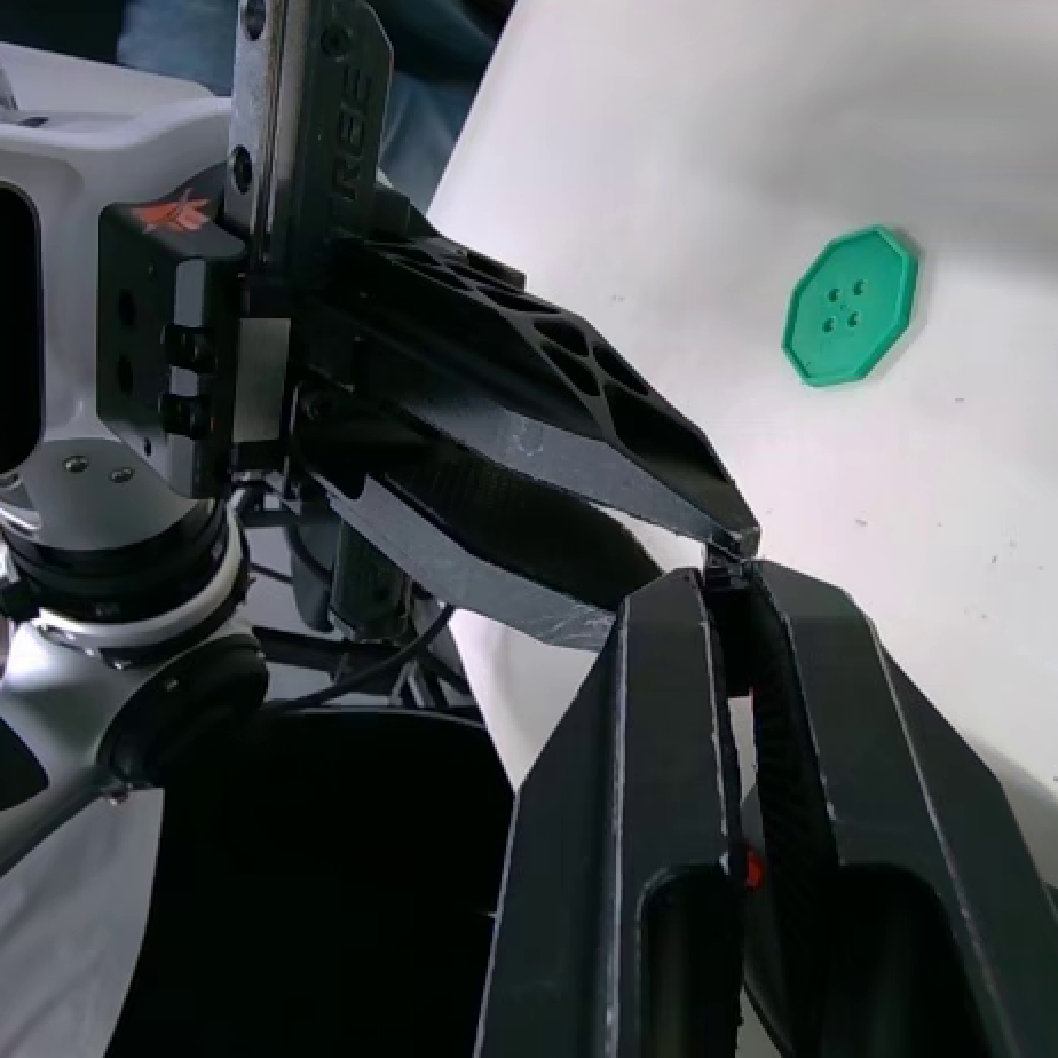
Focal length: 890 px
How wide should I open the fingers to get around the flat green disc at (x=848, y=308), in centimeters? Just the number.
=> 4.6
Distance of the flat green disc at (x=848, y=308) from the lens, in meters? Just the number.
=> 0.253
